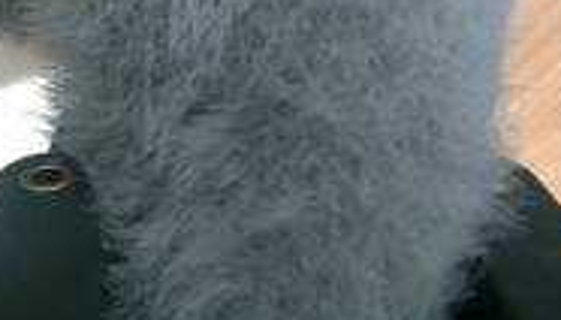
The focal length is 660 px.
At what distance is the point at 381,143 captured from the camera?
6.7 centimetres

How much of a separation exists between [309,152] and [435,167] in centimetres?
1.3

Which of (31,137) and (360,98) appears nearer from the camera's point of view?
(360,98)

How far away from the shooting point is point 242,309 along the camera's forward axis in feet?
0.22

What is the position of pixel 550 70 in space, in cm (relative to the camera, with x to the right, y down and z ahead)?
(14.4, -4.9, 37.4)

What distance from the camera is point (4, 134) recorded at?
0.26m

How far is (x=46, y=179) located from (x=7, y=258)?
0.02m

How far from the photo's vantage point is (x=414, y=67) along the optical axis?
67 millimetres

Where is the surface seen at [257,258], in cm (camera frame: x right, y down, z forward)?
(-0.2, 1.0, 6.7)

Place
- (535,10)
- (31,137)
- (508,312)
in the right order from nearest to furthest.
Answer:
(508,312) → (31,137) → (535,10)

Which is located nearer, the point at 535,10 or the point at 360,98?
the point at 360,98

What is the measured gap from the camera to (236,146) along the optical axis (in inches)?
2.63

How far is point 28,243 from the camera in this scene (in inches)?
2.60

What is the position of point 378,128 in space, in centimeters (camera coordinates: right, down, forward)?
(0.9, -0.3, 6.6)

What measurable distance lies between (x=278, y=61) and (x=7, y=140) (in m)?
0.23

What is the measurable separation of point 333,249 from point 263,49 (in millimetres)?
21

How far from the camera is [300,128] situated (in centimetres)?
6.6

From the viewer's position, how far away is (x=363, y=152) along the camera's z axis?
6.6 cm

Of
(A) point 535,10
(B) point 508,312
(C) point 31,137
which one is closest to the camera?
(B) point 508,312

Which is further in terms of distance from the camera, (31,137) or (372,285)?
(31,137)

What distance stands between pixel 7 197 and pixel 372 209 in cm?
4.1

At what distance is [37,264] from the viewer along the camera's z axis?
0.06m
